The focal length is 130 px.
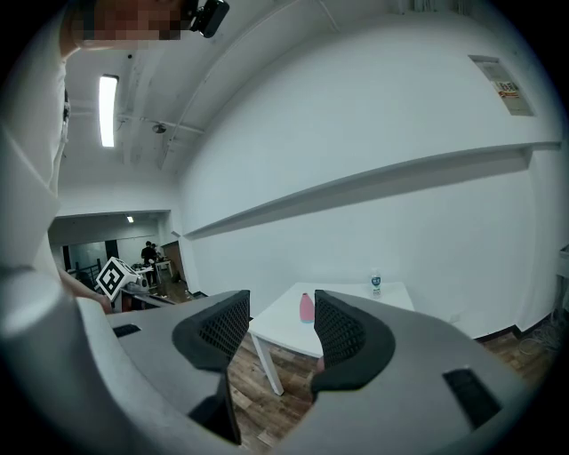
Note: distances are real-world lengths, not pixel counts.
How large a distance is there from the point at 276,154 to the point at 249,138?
451 millimetres

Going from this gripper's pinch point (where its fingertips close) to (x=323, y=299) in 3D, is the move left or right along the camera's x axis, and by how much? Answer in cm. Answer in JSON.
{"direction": "right", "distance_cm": 3.5}

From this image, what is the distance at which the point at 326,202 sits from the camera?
990 mm

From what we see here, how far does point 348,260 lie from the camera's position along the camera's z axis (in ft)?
2.995

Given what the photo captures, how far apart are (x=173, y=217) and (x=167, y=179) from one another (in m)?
0.976

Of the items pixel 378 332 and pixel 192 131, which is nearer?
pixel 378 332

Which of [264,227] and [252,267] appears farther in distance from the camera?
[252,267]

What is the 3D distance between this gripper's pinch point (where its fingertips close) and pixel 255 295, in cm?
171.3

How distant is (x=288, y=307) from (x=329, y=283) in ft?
1.322

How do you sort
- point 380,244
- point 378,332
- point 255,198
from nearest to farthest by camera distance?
point 378,332
point 380,244
point 255,198

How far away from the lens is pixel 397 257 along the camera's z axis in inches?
28.16

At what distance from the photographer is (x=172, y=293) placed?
2879 mm

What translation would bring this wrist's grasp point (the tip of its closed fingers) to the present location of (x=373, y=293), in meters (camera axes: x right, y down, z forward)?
(0.526, 0.327, 0.519)

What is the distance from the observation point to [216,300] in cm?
7.5

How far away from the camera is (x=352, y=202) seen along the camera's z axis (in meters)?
0.878

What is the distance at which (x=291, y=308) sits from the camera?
0.742m

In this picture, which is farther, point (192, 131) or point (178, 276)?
point (178, 276)

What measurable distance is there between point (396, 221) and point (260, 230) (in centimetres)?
120.3

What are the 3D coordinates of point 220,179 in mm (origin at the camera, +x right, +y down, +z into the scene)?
(-759, -592, 1559)

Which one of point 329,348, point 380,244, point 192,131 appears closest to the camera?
point 329,348

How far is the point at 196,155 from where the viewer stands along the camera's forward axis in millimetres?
2068

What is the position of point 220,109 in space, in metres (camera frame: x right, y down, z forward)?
(-0.913, -1.761, 1.556)

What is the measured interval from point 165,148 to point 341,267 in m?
3.523

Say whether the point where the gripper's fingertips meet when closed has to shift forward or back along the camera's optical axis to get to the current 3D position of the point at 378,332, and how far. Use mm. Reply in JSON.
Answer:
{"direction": "back", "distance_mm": 68}

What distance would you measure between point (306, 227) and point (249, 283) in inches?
42.72

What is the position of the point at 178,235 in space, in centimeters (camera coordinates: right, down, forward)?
(-249.6, 21.3, 280.0)

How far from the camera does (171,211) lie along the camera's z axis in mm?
2712
